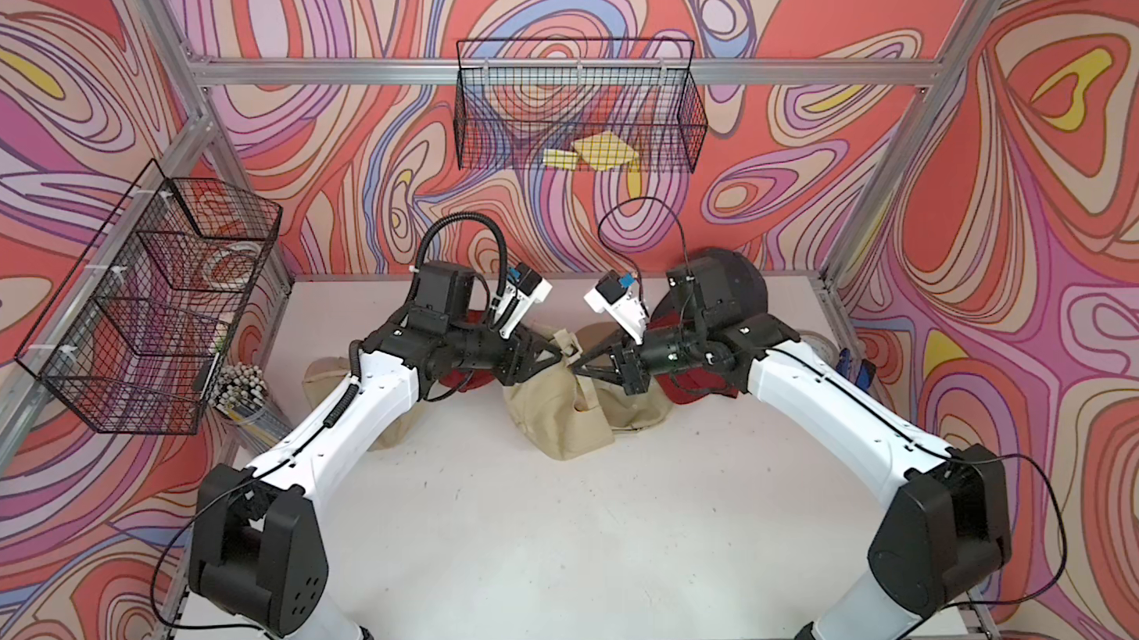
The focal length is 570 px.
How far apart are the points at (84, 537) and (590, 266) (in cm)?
96.9
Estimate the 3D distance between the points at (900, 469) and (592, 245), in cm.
83.1
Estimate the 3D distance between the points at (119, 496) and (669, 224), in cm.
103.8
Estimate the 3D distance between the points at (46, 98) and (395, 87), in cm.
46.5
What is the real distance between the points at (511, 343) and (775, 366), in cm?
30.1
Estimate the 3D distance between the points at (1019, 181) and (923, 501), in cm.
60.5
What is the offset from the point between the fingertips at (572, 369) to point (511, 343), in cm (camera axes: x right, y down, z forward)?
-8.0, -3.6, -6.7
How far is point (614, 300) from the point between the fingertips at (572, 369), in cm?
12.3
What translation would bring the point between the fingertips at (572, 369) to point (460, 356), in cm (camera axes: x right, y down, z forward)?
-14.1, -2.0, -8.0
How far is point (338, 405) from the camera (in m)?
0.518
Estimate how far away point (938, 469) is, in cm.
46.3
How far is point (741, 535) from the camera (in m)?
0.886
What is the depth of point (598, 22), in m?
0.886
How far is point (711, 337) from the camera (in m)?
0.630
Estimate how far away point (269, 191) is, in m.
1.101
